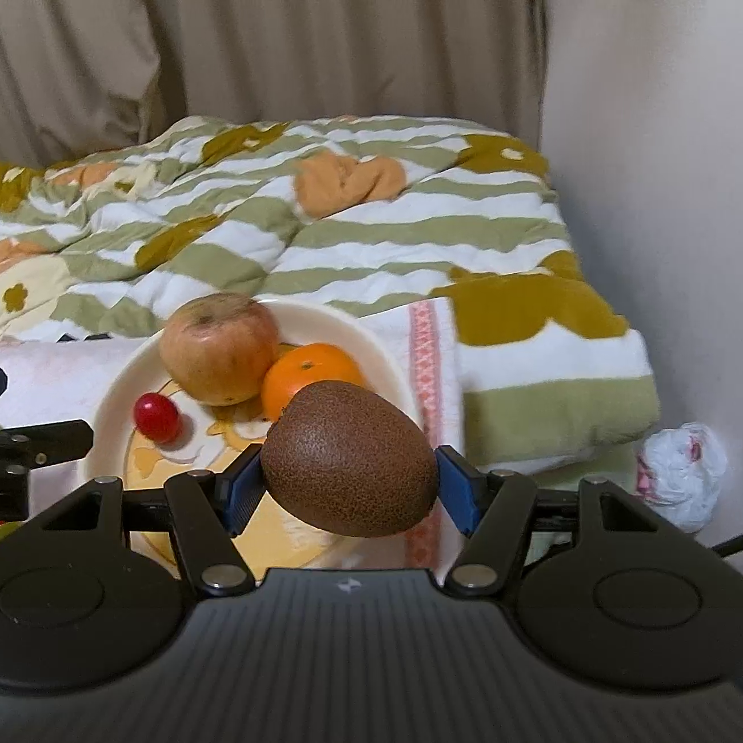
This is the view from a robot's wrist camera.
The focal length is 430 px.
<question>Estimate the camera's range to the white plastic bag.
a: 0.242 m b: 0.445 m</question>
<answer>b</answer>
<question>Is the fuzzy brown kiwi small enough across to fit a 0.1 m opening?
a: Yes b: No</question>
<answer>a</answer>
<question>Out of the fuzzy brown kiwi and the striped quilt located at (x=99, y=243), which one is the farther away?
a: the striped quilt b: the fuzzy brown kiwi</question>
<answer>a</answer>
